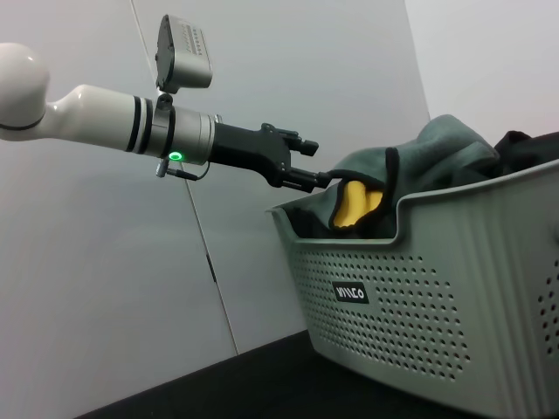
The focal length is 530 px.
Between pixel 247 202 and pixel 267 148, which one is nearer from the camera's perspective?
pixel 267 148

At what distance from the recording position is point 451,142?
0.48 m

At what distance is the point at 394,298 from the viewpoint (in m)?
0.48

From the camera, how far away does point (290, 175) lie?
0.54 metres

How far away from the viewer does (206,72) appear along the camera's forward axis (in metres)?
0.49

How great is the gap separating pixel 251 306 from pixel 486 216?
0.44m

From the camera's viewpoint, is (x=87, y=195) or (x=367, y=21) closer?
(x=87, y=195)

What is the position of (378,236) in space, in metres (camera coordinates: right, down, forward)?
(0.085, 0.022, 0.483)

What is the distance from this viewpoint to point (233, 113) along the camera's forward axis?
0.75 m

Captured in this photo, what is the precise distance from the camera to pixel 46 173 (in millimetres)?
679

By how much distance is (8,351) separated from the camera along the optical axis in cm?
67.1

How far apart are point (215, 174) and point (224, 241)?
96 mm

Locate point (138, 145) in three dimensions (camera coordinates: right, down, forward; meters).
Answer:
(-0.134, -0.060, 0.483)

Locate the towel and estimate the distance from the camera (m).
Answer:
[410,157], 0.483 m

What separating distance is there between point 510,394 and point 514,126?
392 mm

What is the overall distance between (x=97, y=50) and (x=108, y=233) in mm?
238

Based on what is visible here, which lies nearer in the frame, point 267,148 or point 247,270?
point 267,148

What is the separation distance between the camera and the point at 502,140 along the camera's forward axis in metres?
0.59
